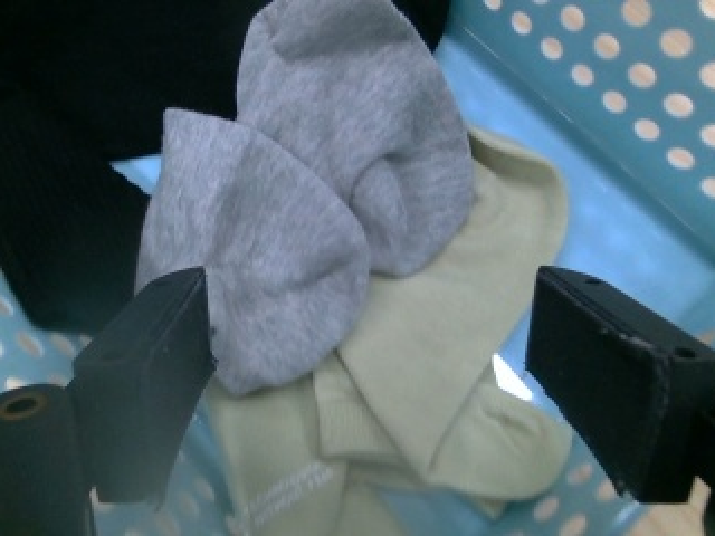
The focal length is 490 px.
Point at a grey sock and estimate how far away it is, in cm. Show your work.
Location: (345, 94)
Endpoints: (311, 166), (432, 57)
Apparent size = √((432 - 311)² + (166 - 57)²) = 163 px
Actual size ≈ 5.5 cm
Distance from the camera = focal length × actual size / apparent size = 490 × 5.5 / 163 = 16.5 cm
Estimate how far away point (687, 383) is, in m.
0.065
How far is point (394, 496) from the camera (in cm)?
16.5
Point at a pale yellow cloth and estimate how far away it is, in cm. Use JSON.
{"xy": [401, 418], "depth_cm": 15.2}
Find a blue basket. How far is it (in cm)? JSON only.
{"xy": [640, 88], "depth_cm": 16.2}
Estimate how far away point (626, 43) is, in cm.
15.5
